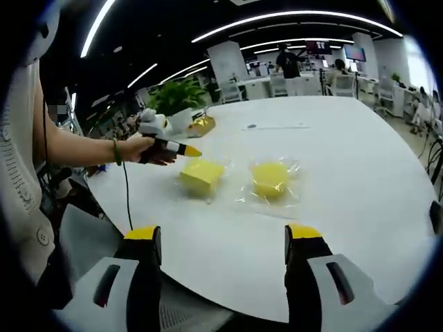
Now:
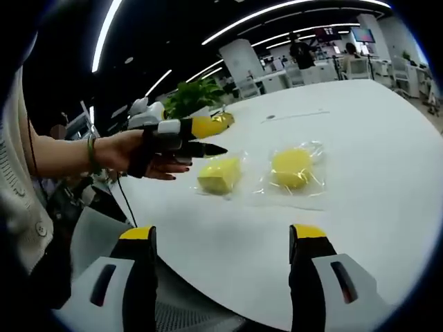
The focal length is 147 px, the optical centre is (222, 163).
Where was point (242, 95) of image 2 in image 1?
[223, 96]
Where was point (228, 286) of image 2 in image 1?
[215, 284]
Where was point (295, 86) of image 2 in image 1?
[277, 94]
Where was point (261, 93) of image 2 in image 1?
[243, 97]
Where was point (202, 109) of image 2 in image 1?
[185, 110]
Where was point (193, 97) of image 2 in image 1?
[178, 98]
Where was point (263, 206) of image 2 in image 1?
[243, 212]
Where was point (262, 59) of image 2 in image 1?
[248, 63]
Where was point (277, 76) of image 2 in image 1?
[260, 82]
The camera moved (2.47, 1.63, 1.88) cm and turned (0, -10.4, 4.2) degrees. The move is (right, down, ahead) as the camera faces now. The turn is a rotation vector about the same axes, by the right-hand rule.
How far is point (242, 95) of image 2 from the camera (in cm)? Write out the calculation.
Same point in image 1: (223, 96)
Lens distortion: too large to triangulate
Estimated depth ≈ 335.8 cm
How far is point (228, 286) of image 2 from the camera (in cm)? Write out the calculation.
Same point in image 1: (215, 284)
Lens distortion: too large to triangulate
Estimated depth ≈ 14.4 cm
